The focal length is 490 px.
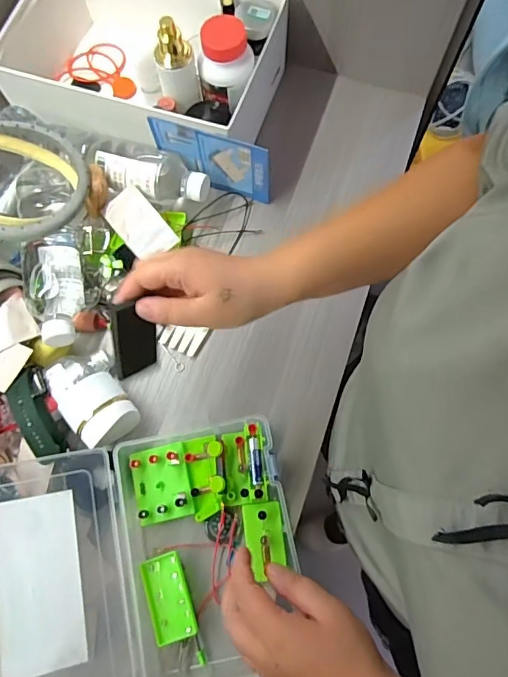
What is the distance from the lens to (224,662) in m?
0.460

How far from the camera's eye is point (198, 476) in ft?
1.668

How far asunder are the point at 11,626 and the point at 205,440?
0.239 metres

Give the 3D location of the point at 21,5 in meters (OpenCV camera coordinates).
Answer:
(-0.282, -0.404, 0.590)

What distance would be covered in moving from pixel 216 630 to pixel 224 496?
0.431ft

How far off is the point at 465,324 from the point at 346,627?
24.2cm

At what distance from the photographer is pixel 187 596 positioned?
1.554 ft

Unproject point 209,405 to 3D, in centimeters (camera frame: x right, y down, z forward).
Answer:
(-4.9, 7.4, 54.1)

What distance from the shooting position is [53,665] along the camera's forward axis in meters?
0.427

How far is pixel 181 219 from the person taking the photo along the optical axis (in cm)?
58.5

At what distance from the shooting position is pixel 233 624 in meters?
0.370

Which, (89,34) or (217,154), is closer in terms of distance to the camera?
(217,154)

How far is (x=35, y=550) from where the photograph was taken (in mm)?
451

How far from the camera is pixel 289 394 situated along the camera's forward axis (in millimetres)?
551

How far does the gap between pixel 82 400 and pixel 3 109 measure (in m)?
0.382

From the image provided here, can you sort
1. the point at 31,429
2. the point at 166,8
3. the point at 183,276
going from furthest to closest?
the point at 166,8 > the point at 31,429 > the point at 183,276

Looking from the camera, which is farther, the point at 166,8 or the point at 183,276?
the point at 166,8

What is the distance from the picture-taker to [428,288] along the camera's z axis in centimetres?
24.5

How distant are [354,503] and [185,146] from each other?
423mm

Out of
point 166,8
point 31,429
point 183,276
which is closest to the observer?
point 183,276

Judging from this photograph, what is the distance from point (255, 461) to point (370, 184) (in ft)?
1.228

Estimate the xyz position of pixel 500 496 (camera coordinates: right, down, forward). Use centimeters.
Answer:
(10.8, 6.9, 21.3)
